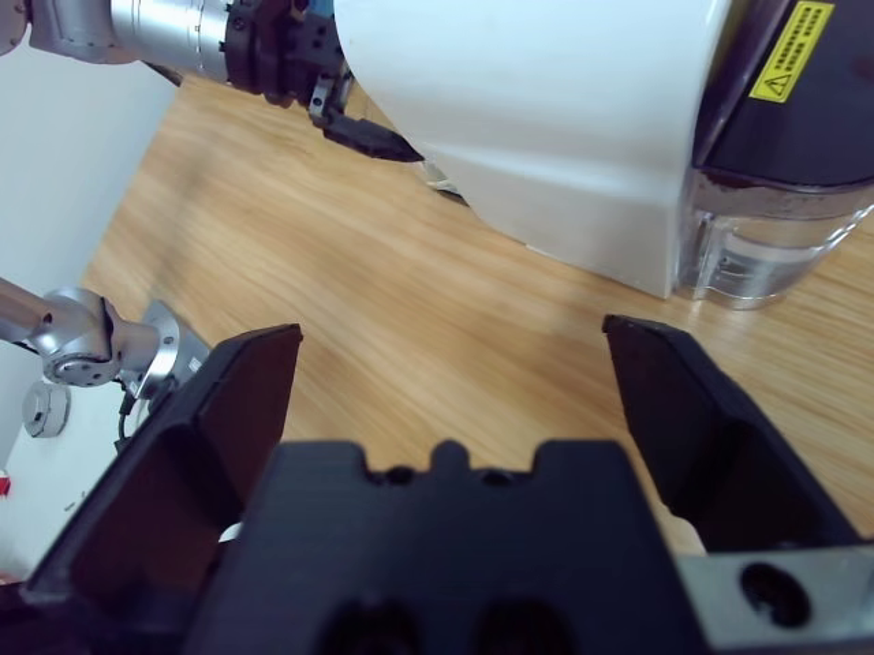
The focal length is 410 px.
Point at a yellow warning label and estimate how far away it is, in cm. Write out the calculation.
Position in the image: (787, 53)
Edges: (777, 43), (807, 59)
Size in the image = sqrt((807 - 777)**2 + (59 - 43)**2) = 34 px
Real size ~ 1.3 cm
Distance = focal length * real size / size in the image = 410 * 1.3 / 34 = 15.7 cm
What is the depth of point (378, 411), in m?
0.402
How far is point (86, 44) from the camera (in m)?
0.294
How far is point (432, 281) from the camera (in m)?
0.403
